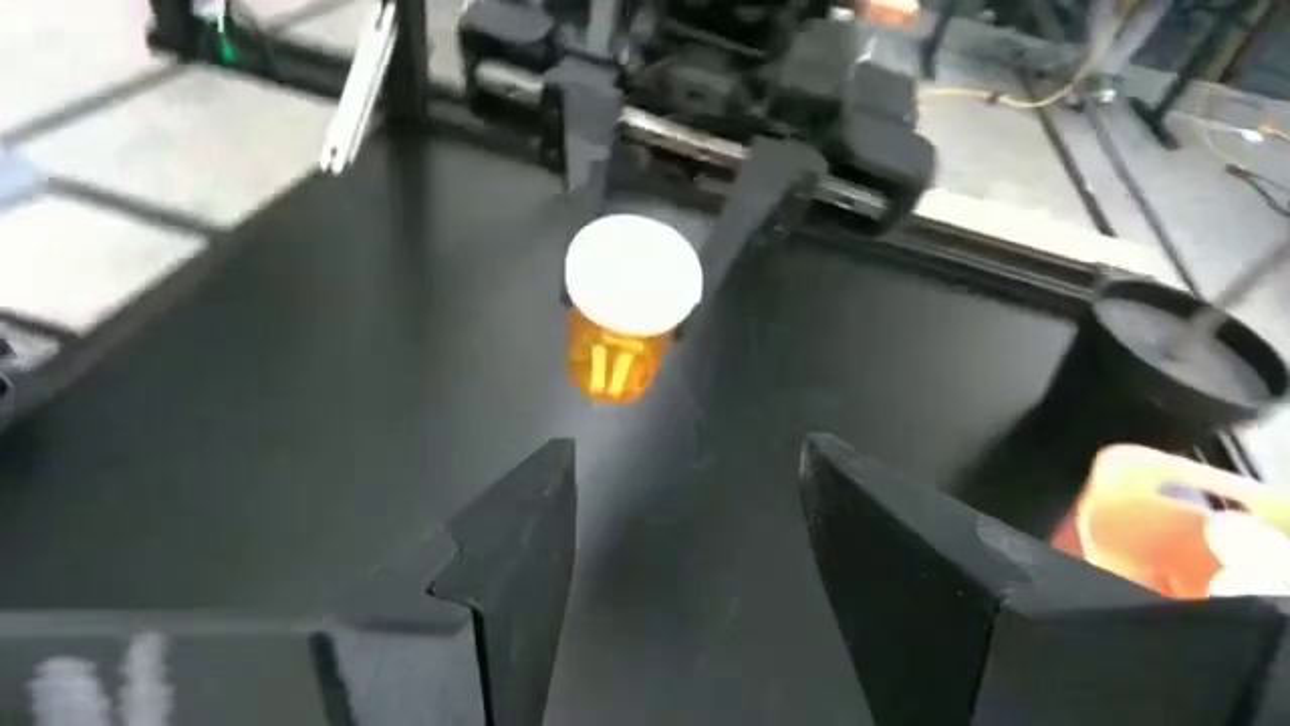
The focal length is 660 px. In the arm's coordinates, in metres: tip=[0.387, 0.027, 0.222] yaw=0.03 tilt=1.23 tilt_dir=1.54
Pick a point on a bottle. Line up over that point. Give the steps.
Bottle: at (629, 305)
Where the gripper would land: below the picture
Gap right in the picture ≈ -0.008 m
Gap up in the picture ≈ 0.101 m
Picture right, in the arm's axes = (cos(yaw), sin(yaw)) = (cos(0.03), sin(0.03)) = (1.000, 0.030)
Picture up, in the arm's axes = (-sin(yaw), cos(yaw)) = (-0.030, 1.000)
Move = gap right * picture right + gap up * picture up = -0.008 * (1.000, 0.030) + 0.101 * (-0.030, 1.000) = (-0.011, 0.101) m
New position = tip + move = (0.387, 0.027) + (-0.011, 0.101) = (0.376, 0.128) m
Distance to move = sqrt((-0.011)^2 + 0.101^2) = 0.102 m
Already lined up (within 0.02 m)? 0.102 >= 0.02, so no
